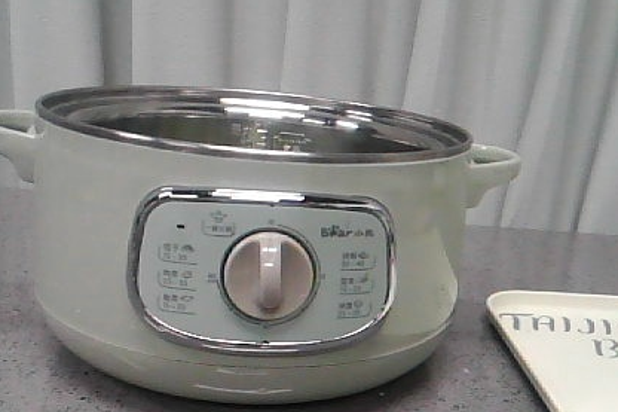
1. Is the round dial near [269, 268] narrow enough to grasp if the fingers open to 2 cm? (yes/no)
no
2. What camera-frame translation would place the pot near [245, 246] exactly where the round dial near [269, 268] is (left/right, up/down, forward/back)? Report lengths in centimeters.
right: 1.0 cm / down: 1.0 cm / back: 0.3 cm
